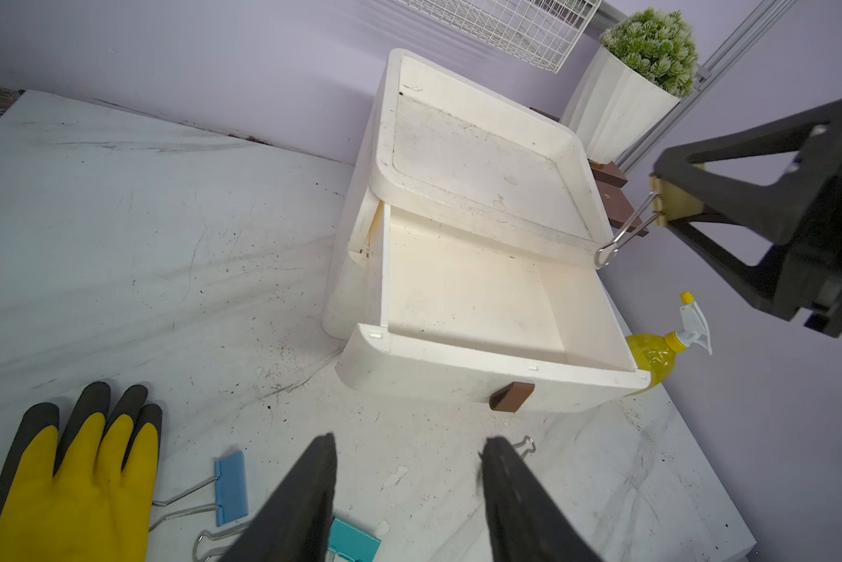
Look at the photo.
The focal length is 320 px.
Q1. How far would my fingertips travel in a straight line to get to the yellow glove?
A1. 327 mm.

